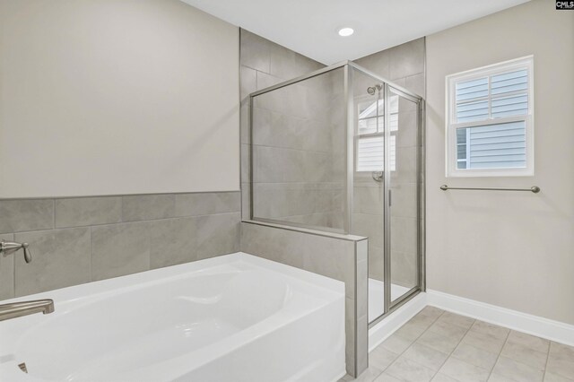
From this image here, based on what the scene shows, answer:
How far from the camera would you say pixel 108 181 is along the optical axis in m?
1.92

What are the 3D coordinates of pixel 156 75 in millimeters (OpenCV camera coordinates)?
(-909, -803, 2125)

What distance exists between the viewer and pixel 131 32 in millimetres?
2012

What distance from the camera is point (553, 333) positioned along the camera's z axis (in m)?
2.21

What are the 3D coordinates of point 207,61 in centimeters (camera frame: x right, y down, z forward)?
(-63, -102, 240)

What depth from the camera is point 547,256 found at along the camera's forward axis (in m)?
2.25

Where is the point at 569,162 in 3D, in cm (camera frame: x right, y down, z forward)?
(197, -20, 212)

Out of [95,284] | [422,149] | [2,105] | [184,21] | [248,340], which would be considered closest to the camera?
[248,340]

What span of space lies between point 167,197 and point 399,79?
95.4 inches

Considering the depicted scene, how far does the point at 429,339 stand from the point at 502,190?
1290 mm

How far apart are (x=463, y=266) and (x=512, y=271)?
350 mm

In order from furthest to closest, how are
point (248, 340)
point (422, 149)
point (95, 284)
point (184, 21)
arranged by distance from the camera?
1. point (422, 149)
2. point (184, 21)
3. point (95, 284)
4. point (248, 340)

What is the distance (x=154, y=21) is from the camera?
2.12 meters

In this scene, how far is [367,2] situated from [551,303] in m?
2.60

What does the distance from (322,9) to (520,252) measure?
2.43 m

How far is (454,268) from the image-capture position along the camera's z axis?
8.87 feet

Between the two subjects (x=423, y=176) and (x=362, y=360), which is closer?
(x=362, y=360)

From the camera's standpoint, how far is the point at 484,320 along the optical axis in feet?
8.25

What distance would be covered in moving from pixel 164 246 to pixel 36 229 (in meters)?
0.73

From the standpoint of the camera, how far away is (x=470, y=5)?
2328mm

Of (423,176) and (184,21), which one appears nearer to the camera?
(184,21)

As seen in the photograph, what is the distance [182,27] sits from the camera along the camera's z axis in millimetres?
2260
